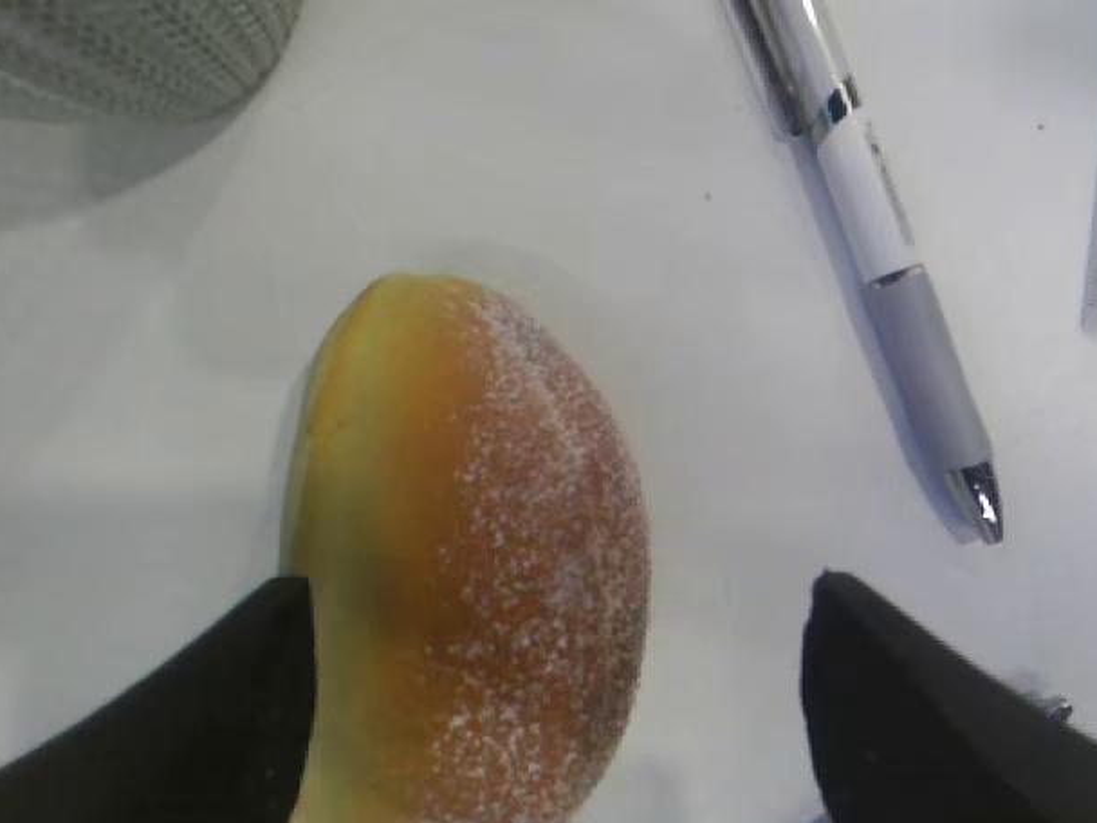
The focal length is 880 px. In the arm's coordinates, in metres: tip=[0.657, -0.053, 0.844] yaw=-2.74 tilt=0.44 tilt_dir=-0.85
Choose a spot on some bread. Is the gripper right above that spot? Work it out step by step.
Bread: pixel (464, 531)
Spot straight below the gripper: (566, 623)
Gap right in the image: about -0.015 m
Gap up in the image: about 0.013 m
Image right, in the arm's axes = (cos(yaw), sin(yaw)) = (cos(-2.74), sin(-2.74)) = (-0.920, -0.391)
Image up, in the arm's axes = (-sin(yaw), cos(yaw)) = (0.391, -0.920)
Move = gap right * image right + gap up * image up = -0.015 * (-0.920, -0.391) + 0.013 * (0.391, -0.920) = (0.019, -0.006) m
Goal = tip + move = (0.657, -0.053) + (0.019, -0.006) = (0.676, -0.059) m
Length of the move = sqrt(0.019^2 + (-0.006)^2) = 0.01992 m
Lined up (within 0.02 m)? 0.01992 < 0.02, so yes
